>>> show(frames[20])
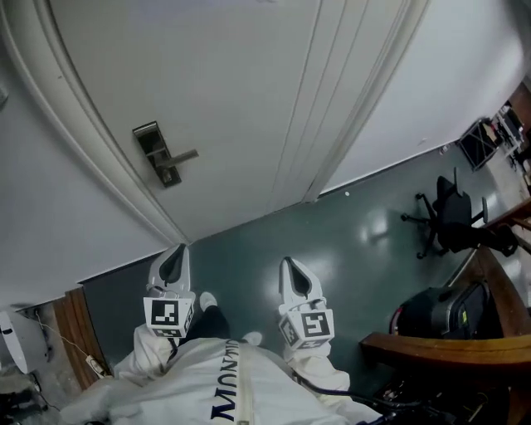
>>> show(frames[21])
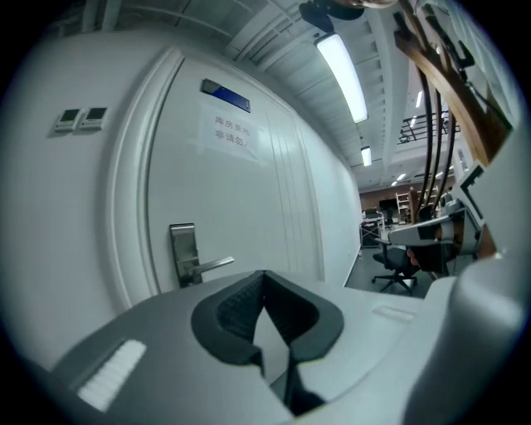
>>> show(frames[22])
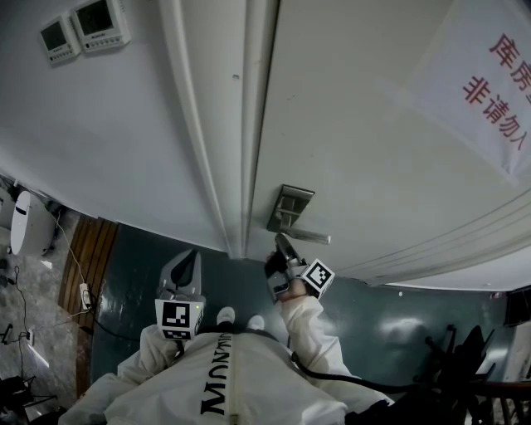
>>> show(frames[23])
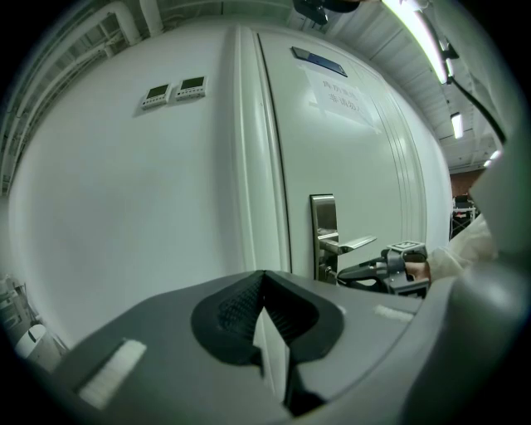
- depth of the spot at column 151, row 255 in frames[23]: 21 cm
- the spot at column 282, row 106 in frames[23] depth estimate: 27 cm
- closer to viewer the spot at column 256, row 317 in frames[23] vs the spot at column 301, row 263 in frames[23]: the spot at column 256, row 317 in frames[23]
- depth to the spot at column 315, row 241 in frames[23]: 28 cm
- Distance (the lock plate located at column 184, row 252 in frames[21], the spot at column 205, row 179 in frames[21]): 23 cm
